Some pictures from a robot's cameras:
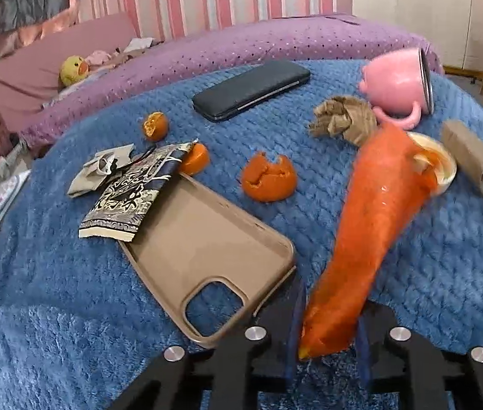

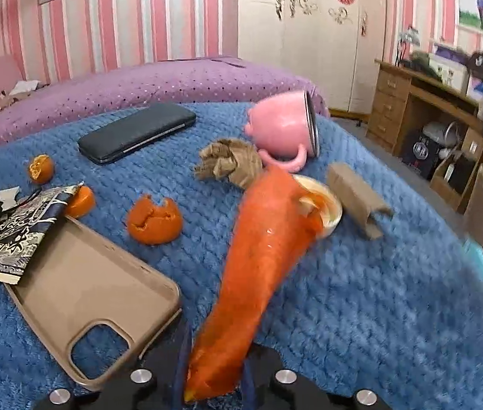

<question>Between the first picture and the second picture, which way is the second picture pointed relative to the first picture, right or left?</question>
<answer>right</answer>
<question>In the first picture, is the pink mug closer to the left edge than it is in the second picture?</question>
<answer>no</answer>
